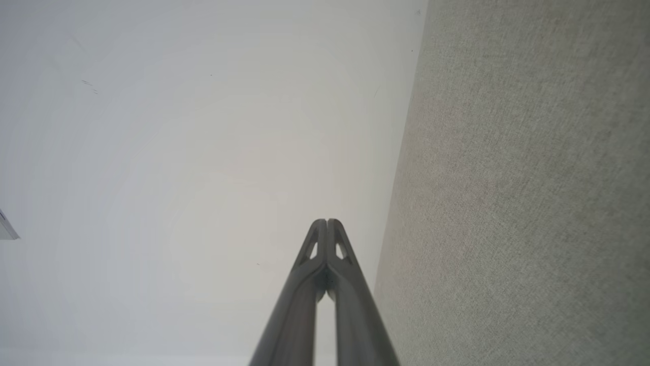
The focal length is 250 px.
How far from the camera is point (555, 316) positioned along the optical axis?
0.13 meters

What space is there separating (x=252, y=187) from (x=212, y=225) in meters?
0.16

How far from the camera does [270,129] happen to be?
0.54 meters

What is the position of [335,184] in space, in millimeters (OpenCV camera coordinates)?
(27, 6, 595)

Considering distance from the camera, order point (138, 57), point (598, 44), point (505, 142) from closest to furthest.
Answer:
1. point (598, 44)
2. point (505, 142)
3. point (138, 57)

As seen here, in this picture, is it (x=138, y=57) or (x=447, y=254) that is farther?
(x=138, y=57)

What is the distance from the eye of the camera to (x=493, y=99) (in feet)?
0.58

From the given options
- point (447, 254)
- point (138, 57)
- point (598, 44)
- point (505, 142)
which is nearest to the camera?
point (598, 44)

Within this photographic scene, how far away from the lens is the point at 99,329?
733mm

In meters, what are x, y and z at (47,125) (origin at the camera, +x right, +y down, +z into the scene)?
(-0.569, -0.118, 0.485)

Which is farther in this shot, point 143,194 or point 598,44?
point 143,194

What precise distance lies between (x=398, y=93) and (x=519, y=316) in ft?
1.58

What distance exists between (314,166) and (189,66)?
1.042 ft

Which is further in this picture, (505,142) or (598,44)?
(505,142)

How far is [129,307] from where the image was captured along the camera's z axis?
2.353 ft

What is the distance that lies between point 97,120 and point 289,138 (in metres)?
0.39

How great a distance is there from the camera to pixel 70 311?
68.0 centimetres

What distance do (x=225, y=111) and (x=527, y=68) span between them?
0.50 metres

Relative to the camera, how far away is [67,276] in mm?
635

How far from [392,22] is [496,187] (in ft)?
1.46

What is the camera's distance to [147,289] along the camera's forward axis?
2.282 ft

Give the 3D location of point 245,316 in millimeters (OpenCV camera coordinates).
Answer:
(-238, 404, 748)

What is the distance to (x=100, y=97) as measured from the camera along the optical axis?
0.48m
